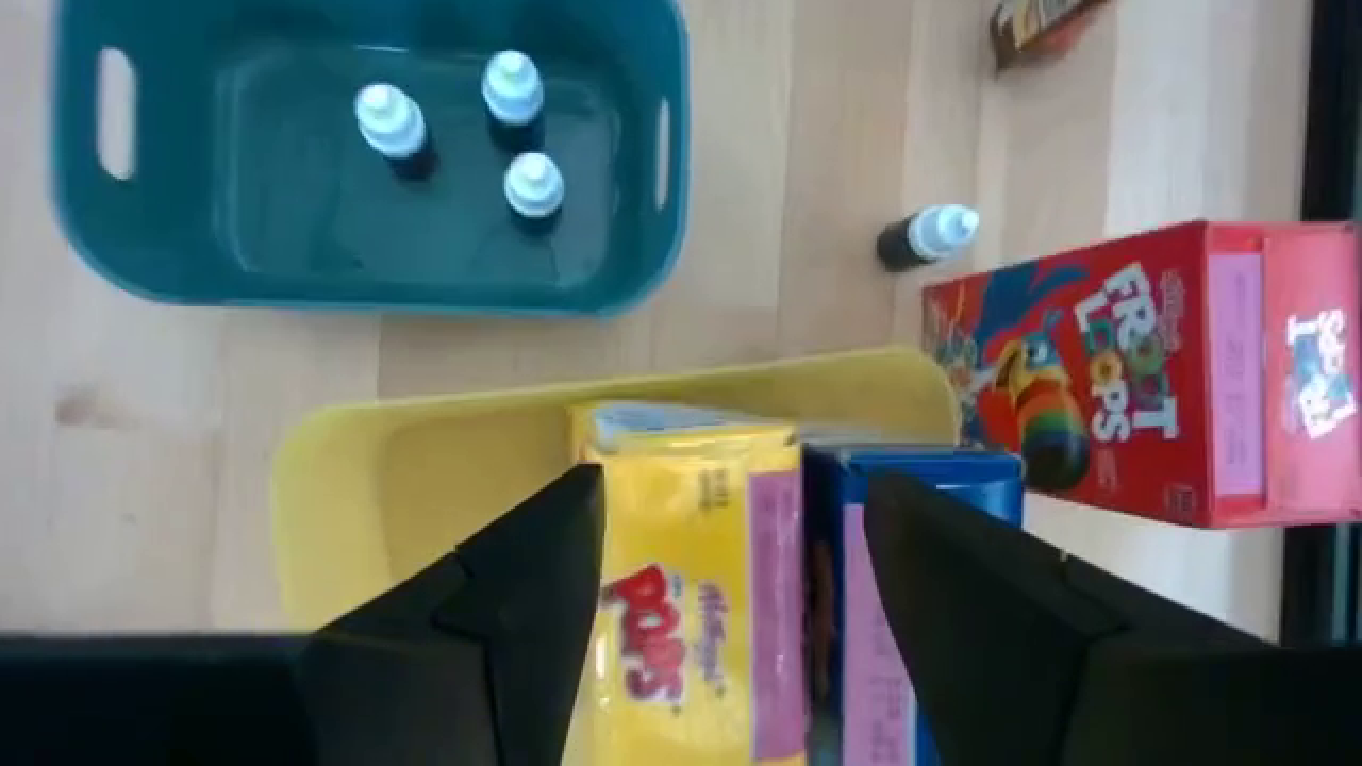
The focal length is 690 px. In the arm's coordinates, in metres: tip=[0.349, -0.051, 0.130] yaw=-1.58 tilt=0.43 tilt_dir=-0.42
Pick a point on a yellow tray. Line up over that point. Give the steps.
Yellow tray: pixel (399, 471)
Spot straight below the gripper: (722, 486)
Offset right in the picture: about -0.083 m
Offset up in the picture: about -0.009 m (measured parallel to the ground, though from here the point appears above the landing spot)
Picture right, in the arm's axes = (cos(yaw), sin(yaw)) = (cos(-1.58), sin(-1.58)) = (-0.009, -1.000)
Picture up, in the arm's axes = (-sin(yaw), cos(yaw)) = (1.000, -0.009)
Move = offset right * picture right + offset up * picture up = -0.083 * (-0.009, -1.000) + (-0.009) * (1.000, -0.009) = (-0.008, 0.083) m
Target = tip + move = (0.349, -0.051) + (-0.008, 0.083) = (0.341, 0.032) m
Length of the move = sqrt((-0.008)^2 + 0.083^2) = 0.083 m
Already lined up (within 0.02 m)? 0.083 >= 0.02, so no
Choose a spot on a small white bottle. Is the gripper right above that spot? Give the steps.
Small white bottle: pixel (390, 115)
Spot straight below the gripper: (722, 486)
Offset right in the picture: about -0.077 m
Offset up in the picture: about 0.096 m
Picture right, in the arm's axes = (cos(yaw), sin(yaw)) = (cos(-1.58), sin(-1.58)) = (-0.009, -1.000)
Picture up, in the arm's axes = (-sin(yaw), cos(yaw)) = (1.000, -0.009)
Move = offset right * picture right + offset up * picture up = -0.077 * (-0.009, -1.000) + 0.096 * (1.000, -0.009) = (0.097, 0.076) m
Target = tip + move = (0.349, -0.051) + (0.097, 0.076) = (0.446, 0.025) m
Length of the move = sqrt(0.097^2 + 0.076^2) = 0.123 m
Lined up (within 0.02 m)? 0.123 >= 0.02, so no
